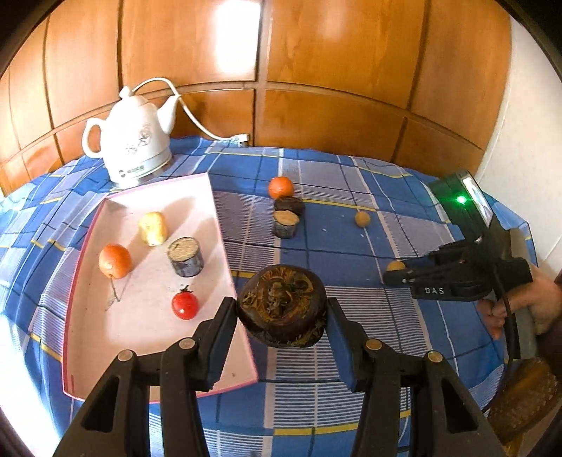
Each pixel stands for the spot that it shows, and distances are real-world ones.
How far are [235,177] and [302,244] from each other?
7.38 inches

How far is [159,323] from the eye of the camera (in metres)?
0.18

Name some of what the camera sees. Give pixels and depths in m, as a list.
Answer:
- pink tray (202, 225): 0.272 m
- dark round fruit (281, 306): 0.102 m

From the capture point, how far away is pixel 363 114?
1.453 feet

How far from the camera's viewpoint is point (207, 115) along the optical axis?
44.7 centimetres

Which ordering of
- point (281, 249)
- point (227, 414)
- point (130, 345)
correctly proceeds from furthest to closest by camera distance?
point (281, 249)
point (130, 345)
point (227, 414)

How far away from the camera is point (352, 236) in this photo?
0.30m

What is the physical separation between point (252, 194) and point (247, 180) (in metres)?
0.04

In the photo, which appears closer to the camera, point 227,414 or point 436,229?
point 227,414

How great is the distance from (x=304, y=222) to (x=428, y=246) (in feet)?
0.72

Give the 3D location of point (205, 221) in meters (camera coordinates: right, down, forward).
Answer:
(-0.099, -0.031, 0.278)

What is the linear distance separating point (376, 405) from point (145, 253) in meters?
0.27

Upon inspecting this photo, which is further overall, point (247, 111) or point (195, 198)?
point (247, 111)

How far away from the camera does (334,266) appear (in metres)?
0.26

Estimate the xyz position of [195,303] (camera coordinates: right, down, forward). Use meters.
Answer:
(-0.075, 0.053, 0.179)

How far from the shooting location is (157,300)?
19.3 cm

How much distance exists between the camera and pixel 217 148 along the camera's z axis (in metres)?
0.46

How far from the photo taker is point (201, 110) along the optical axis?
43.6 cm
